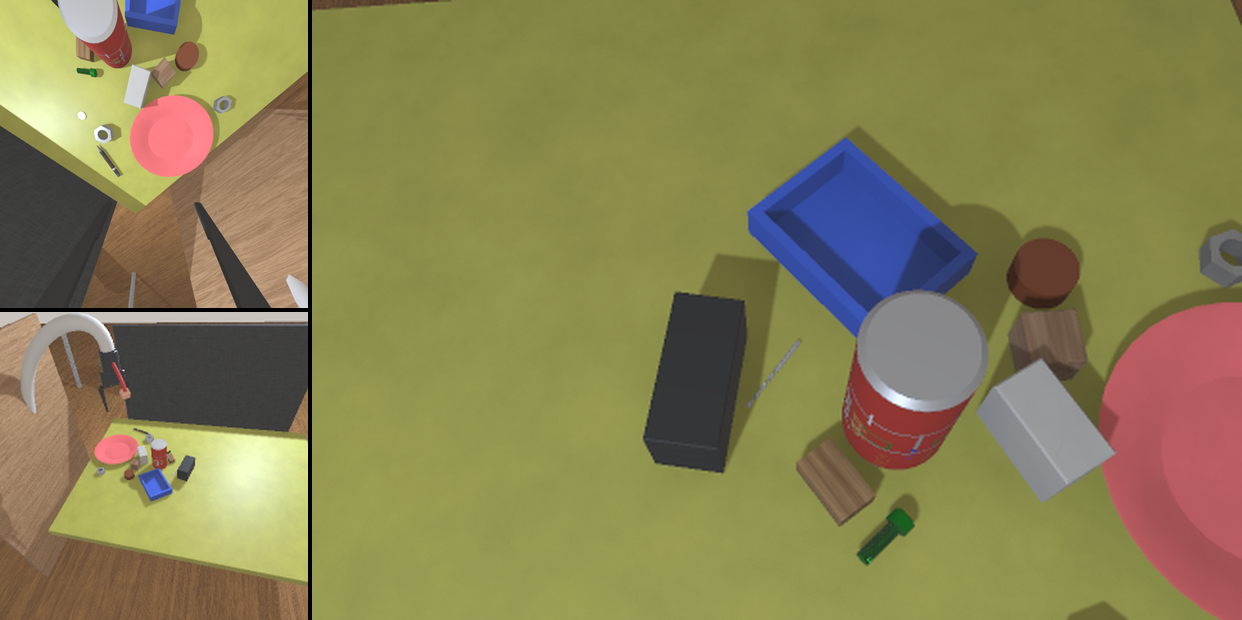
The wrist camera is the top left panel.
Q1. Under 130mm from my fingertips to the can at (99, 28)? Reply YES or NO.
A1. NO.

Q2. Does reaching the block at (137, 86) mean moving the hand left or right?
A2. Left.

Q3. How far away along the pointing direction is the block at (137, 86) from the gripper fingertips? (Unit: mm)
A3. 159mm.

